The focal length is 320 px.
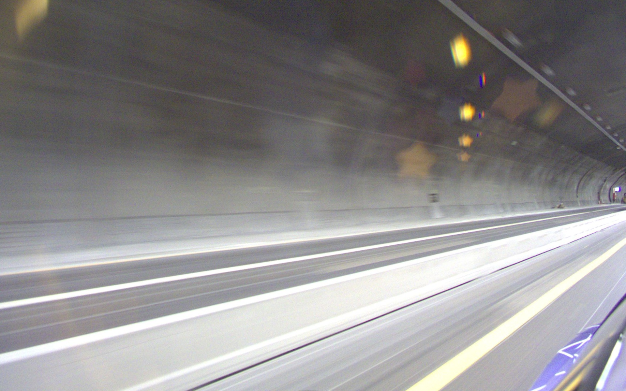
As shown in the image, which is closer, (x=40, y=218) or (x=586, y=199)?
(x=40, y=218)

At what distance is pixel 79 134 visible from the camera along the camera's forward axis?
311 inches

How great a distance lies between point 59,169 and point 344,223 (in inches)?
387

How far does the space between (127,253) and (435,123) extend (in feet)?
48.4

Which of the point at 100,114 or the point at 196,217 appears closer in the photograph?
the point at 100,114

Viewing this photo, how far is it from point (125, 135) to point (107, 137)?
0.42 meters

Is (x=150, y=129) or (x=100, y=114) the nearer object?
(x=100, y=114)

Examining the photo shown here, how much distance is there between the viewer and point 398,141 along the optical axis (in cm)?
1578

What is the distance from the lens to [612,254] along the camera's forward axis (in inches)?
316

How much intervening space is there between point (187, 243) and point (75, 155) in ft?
11.2

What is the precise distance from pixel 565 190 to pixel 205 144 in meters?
45.1

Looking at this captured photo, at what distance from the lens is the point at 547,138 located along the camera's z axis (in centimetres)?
2629

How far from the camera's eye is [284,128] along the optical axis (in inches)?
454

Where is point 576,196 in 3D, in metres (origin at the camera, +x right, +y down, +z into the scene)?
(35.61, 0.64, 43.06)

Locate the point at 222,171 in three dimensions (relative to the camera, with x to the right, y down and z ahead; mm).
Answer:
(-2795, -625, 10460)

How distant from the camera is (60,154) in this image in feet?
25.5

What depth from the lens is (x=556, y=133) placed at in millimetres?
26480

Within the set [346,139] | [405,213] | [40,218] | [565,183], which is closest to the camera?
[40,218]

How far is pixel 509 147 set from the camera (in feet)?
77.8

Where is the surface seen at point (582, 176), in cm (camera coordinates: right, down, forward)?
(3660, -202, 4334)

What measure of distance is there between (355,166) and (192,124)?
7490 mm

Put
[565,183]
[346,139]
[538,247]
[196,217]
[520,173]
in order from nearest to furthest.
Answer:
[538,247]
[196,217]
[346,139]
[520,173]
[565,183]

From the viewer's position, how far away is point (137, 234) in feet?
28.5
